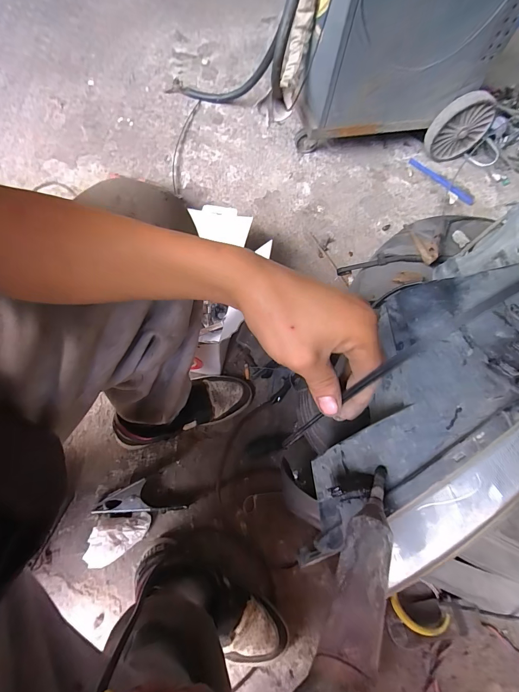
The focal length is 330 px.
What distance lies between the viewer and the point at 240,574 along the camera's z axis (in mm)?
603

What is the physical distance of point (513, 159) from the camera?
1.095 m

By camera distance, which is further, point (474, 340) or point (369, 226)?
point (369, 226)

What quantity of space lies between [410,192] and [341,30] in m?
0.470

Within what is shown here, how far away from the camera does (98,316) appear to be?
29.4 centimetres

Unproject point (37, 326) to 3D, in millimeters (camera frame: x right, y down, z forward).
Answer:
(-192, -17, 286)

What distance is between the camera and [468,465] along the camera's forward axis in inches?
10.60

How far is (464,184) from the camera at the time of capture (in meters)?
1.035

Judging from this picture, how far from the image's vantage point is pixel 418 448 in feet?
0.926

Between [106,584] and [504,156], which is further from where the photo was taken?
[504,156]

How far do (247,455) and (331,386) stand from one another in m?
0.465

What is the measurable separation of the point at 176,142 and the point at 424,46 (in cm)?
69.4

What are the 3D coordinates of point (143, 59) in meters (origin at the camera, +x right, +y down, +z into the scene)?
(-0.428, -1.057, 1.222)

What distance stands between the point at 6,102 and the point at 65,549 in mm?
1272

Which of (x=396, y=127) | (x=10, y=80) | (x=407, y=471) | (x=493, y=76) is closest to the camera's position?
(x=407, y=471)

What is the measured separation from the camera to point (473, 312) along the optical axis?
30.8cm

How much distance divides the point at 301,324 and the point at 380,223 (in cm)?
89.1

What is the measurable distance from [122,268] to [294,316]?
0.123 meters

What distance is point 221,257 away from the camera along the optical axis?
210 millimetres

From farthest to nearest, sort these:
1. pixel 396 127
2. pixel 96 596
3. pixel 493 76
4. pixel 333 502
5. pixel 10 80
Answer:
pixel 493 76
pixel 10 80
pixel 396 127
pixel 96 596
pixel 333 502

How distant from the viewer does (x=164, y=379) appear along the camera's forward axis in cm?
46.9

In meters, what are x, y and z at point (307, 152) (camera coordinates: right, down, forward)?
(0.151, -0.607, 1.042)

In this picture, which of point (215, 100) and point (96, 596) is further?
point (215, 100)
